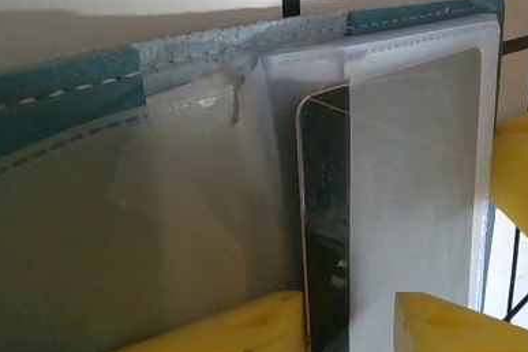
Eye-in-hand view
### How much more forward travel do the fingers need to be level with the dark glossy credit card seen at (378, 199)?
13mm

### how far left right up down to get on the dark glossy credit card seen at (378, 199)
Right 5mm, then up 15mm

